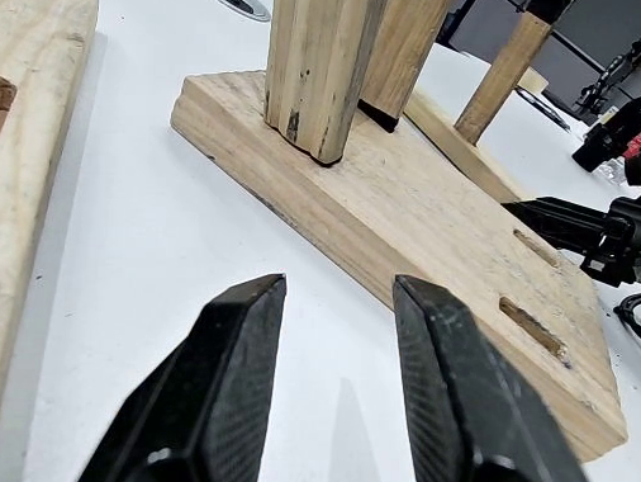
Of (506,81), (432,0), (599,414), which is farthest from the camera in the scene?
(506,81)

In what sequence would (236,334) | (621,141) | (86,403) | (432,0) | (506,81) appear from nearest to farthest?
(236,334), (86,403), (432,0), (506,81), (621,141)

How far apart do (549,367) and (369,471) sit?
0.296 feet

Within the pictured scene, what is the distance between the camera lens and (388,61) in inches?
9.46

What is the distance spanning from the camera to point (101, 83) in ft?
0.631

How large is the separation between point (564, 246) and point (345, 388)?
0.237 metres

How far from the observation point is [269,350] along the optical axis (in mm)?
86

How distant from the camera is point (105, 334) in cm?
11.7

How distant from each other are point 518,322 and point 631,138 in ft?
2.362

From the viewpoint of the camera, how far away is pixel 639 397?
235 mm

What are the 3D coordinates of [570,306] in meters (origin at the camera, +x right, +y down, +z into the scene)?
(0.143, 0.037, 0.207)

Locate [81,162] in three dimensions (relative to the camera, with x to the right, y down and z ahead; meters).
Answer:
(-0.090, -0.029, 0.156)

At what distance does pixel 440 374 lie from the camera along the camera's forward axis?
0.059 meters

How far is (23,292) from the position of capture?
0.317 feet

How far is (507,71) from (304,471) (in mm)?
332

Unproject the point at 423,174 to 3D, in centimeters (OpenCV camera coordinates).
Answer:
(6.4, -4.1, 23.5)

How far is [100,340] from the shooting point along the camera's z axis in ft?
0.378

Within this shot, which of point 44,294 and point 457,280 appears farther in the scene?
point 457,280

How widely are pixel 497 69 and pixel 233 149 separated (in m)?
0.255

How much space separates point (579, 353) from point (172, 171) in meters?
0.208

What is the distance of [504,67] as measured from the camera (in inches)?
12.47

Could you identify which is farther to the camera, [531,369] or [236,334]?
[531,369]

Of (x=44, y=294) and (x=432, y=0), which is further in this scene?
(x=432, y=0)
